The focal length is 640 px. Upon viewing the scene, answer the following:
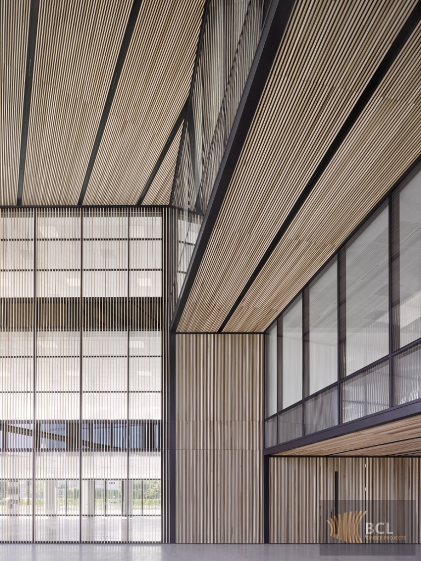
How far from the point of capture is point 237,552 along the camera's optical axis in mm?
17453

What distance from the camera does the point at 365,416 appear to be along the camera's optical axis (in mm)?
10859

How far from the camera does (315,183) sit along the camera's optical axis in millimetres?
10391

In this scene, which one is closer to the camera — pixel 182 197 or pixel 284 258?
pixel 284 258

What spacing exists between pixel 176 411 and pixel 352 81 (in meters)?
14.9

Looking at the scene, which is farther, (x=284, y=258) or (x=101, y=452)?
(x=101, y=452)

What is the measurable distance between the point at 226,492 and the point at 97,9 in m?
14.2

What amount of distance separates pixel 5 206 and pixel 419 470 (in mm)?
15857

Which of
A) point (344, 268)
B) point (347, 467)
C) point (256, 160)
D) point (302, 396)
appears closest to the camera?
point (256, 160)

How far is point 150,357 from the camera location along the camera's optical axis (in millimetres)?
21031

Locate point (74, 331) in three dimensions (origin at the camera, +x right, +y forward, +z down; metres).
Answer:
(-4.55, 21.23, 1.69)

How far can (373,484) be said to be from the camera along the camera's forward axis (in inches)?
751

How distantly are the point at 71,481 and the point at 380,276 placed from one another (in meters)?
13.3

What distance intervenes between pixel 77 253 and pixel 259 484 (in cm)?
963

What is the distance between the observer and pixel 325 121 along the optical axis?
8.42m

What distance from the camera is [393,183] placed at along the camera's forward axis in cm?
1038

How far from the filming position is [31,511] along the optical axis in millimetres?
19891

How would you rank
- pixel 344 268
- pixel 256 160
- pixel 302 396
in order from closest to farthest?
pixel 256 160, pixel 344 268, pixel 302 396

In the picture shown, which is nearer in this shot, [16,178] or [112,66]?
[112,66]

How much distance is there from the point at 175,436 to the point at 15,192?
9471 millimetres

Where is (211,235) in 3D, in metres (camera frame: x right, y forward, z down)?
(0.02, 12.53, -0.88)

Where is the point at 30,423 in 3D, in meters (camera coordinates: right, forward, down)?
(-5.81, 20.58, 4.62)

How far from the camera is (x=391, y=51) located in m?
6.96
